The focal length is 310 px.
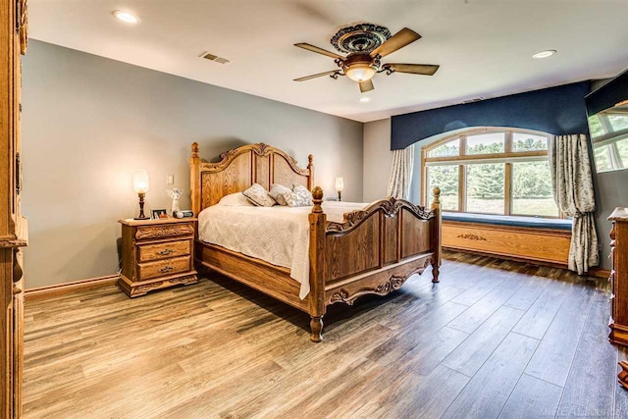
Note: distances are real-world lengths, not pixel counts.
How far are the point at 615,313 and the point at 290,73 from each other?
3.71 m

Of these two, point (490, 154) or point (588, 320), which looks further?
point (490, 154)

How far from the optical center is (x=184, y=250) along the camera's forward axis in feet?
11.6

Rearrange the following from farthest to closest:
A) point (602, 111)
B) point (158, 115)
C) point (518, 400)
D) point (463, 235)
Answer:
point (463, 235), point (158, 115), point (602, 111), point (518, 400)

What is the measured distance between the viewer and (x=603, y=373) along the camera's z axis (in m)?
1.87

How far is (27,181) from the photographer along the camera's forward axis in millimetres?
2963

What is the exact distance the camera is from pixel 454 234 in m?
5.27

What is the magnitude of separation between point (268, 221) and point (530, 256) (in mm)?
3937

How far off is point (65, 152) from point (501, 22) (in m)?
4.20

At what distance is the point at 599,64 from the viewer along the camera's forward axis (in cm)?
338

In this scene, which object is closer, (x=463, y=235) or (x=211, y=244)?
(x=211, y=244)

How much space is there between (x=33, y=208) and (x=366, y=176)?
5286 millimetres

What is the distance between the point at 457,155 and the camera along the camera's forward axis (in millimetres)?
5781

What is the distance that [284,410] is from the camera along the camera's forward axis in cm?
158

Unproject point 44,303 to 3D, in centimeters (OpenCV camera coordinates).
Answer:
(-255, 89, 295)

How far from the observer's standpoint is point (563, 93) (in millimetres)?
4066

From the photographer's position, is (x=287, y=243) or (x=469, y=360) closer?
(x=469, y=360)

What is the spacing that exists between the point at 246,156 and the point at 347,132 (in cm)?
255

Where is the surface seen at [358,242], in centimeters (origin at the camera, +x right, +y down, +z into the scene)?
(38, 28, 263)

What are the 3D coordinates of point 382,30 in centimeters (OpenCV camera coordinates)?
(56, -147, 255)

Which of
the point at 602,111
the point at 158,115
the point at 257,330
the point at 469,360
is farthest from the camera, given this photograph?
the point at 158,115

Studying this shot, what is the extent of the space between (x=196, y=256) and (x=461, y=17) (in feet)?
12.2

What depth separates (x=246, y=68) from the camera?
3537 millimetres
